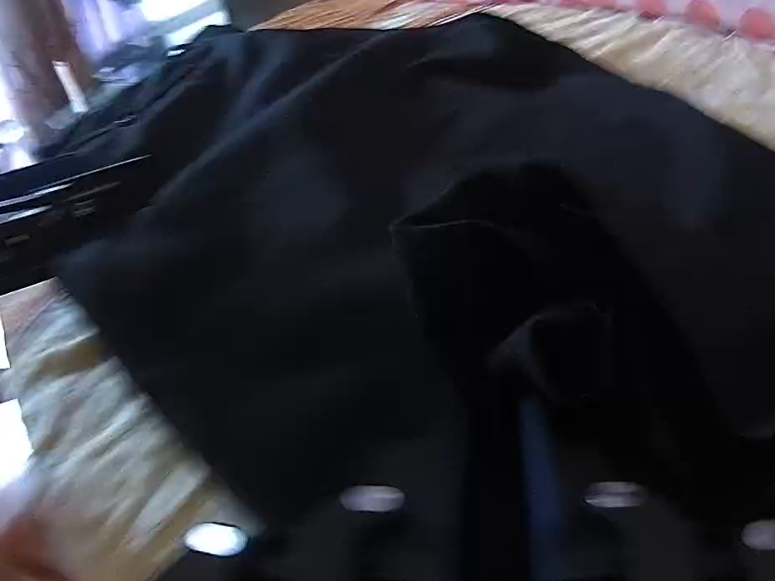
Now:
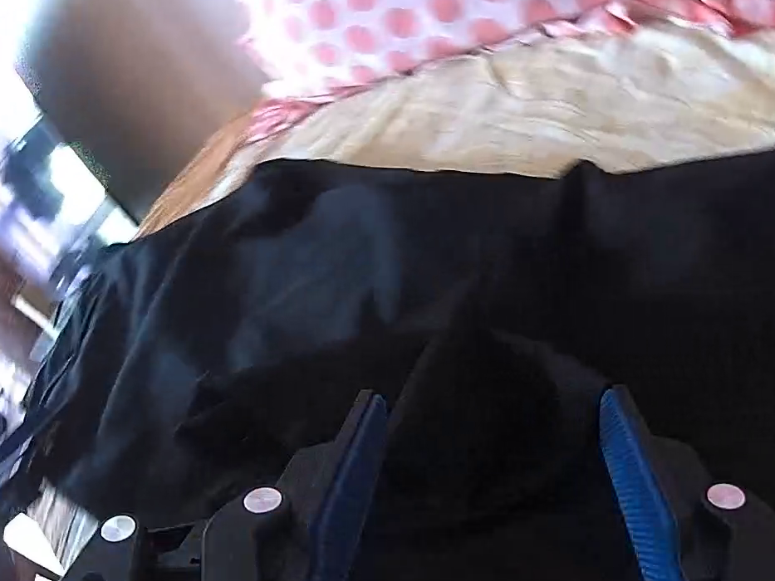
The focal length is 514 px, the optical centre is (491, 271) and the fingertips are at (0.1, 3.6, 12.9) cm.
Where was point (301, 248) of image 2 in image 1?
[546, 118]
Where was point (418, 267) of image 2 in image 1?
[737, 208]
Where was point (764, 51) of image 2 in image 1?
out of view
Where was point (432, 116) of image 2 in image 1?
[691, 69]
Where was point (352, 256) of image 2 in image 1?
[639, 157]
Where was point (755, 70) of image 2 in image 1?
out of view
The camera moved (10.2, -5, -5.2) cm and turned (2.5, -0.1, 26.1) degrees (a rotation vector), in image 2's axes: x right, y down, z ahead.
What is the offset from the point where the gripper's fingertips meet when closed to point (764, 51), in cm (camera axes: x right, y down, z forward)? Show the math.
Same point in image 1: out of view, so can't triangulate
Estimated depth ~ 24.6 cm
Right of the camera ~ 15.7 cm
Down from the camera ~ -12.7 cm
From the fingertips = (right, down, depth) - fingertips = (15.7, -12.7, 24.6) - (0.1, 3.6, 12.9) = (15.6, -16.3, 11.7) cm
Is that point where the fingertips would close? no
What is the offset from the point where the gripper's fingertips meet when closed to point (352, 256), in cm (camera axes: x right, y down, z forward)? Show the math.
Same point in image 1: (639, 157)
Lens distortion: small
Without the rotation = (639, 157) rotated by (-2.5, 0.1, -26.1) degrees = (579, 127)
Disparity in x = 579 - 352 = 227 px
Pixels from centre = 579 - 491 = 88 px
Depth = (focal length * move right - pixels from centre * move ahead) / disparity = (514 * 10.2 - 88 * (-5.2)) / 227 = (5242.8 - (-457.6)) / 227 = 5700.4 / 227 = 25.1 cm
Right of the camera ~ -7.0 cm
Down from the camera ~ -0.8 cm
From the fingertips = (right, down, depth) - fingertips = (-7.0, -0.8, 25.1) - (0.1, 3.6, 12.9) = (-7.1, -4.4, 12.2) cm
Is that point where the fingertips would close? no
